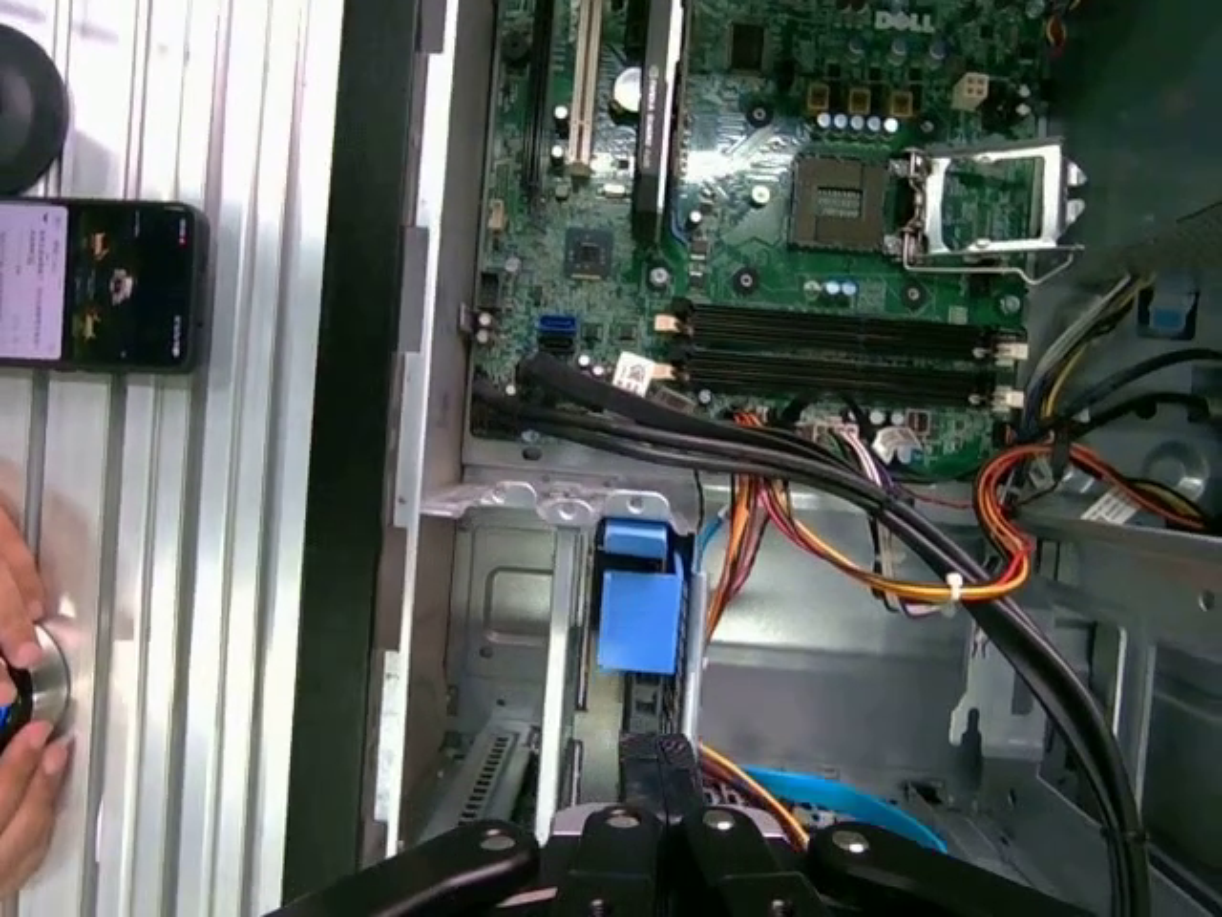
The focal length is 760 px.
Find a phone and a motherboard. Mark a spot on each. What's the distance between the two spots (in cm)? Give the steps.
Phone: pixel (104, 277), depth ≈ 35.0 cm
Motherboard: pixel (757, 201), depth ≈ 33.5 cm
Offset across the image ≈ 30.4 cm
Depth offset = 35.0 - 33.5 = 1.5 cm
Distance = √(offset across the image² + depth offset²) = √(30.4² + 1.5²) = 30.4 cm
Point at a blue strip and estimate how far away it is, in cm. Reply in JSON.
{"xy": [799, 788], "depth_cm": 24.3}
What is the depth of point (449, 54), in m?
0.192
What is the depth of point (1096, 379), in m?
0.340
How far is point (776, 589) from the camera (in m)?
0.357
